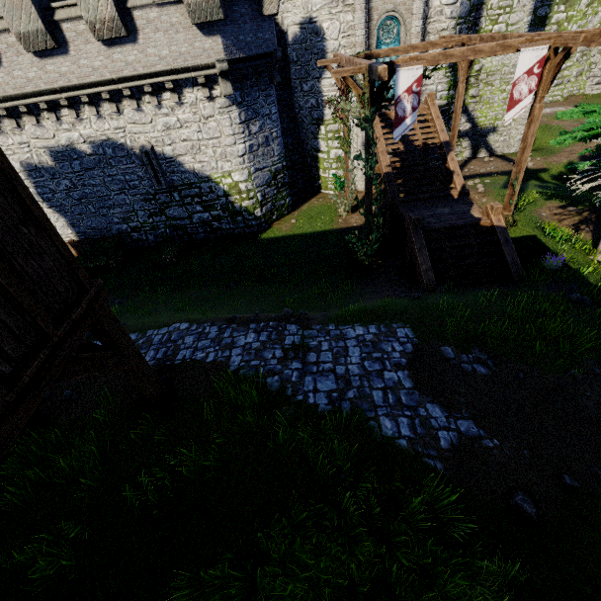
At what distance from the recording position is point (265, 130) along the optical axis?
1707 cm

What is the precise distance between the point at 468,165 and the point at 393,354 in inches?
749

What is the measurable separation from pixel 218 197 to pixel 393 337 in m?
14.2

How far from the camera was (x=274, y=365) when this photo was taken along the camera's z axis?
279 inches

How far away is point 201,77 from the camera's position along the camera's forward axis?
46.4 ft

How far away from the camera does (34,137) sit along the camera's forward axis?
15814mm

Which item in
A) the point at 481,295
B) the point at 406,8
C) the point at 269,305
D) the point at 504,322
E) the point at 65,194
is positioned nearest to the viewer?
the point at 504,322

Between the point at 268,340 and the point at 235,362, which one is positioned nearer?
the point at 235,362

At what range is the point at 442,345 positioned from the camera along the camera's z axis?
7.44 m

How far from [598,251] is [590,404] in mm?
8273

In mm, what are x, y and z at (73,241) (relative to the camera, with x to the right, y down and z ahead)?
(-13740, -3562, 19252)

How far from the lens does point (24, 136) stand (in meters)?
15.8

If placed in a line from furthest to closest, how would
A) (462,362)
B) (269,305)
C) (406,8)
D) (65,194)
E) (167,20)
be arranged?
(65,194), (406,8), (167,20), (269,305), (462,362)

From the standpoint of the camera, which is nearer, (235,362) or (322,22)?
(235,362)

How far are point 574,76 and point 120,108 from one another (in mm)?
36306

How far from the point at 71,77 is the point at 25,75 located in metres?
1.95

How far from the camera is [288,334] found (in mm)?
8074

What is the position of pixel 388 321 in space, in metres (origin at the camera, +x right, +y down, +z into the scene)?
(2.33, 0.56, 8.31)

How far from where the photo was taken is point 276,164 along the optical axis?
1844 centimetres

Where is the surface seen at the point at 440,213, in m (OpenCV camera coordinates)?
(5.79, -3.62, 13.02)

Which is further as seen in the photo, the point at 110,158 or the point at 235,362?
the point at 110,158

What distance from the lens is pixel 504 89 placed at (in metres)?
20.8

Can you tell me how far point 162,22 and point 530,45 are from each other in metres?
13.5
